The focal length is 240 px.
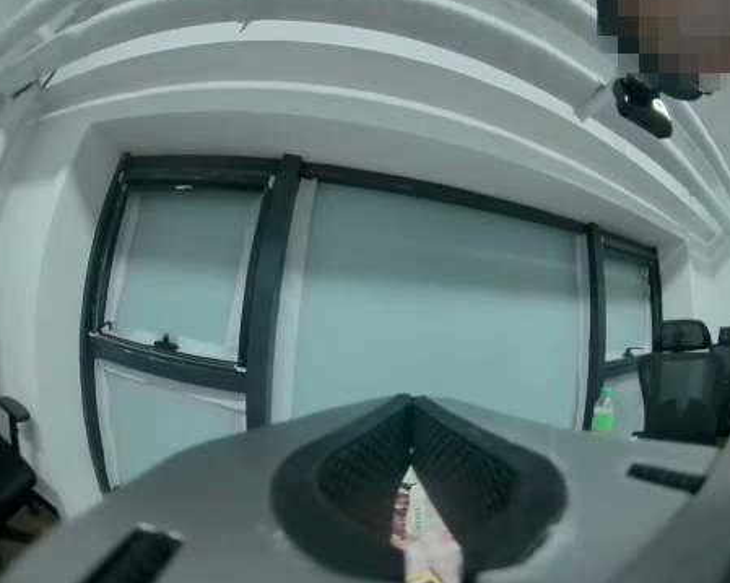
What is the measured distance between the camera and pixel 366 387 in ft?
3.190

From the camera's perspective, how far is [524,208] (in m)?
1.058

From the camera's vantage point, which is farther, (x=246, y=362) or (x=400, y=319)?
(x=400, y=319)

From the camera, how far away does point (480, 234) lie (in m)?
1.064

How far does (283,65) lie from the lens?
670 millimetres

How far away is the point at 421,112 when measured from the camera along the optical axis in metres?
0.733

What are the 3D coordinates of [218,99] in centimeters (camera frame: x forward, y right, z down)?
(68.0, -54.4, -64.5)

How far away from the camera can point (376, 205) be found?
3.402 ft

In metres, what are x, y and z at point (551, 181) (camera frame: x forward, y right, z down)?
(0.792, 0.783, -0.476)

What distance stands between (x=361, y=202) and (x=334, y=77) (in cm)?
50.6

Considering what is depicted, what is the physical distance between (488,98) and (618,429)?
2.176 meters

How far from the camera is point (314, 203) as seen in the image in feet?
3.336

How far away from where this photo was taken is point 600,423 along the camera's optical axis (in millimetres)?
460

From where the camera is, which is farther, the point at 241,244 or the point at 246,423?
the point at 241,244

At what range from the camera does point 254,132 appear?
787 mm

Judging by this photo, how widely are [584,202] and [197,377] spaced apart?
1887 mm

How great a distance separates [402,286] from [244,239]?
0.678 m

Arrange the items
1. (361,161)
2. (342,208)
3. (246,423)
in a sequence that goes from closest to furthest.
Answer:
(246,423), (361,161), (342,208)

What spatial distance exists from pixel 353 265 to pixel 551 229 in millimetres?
1123

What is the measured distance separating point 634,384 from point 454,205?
1.838 metres

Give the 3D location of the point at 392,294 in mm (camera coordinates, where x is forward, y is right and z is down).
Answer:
(1010, 112, 14)

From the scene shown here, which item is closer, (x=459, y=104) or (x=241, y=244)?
(x=459, y=104)

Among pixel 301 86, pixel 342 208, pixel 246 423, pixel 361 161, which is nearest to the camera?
pixel 301 86
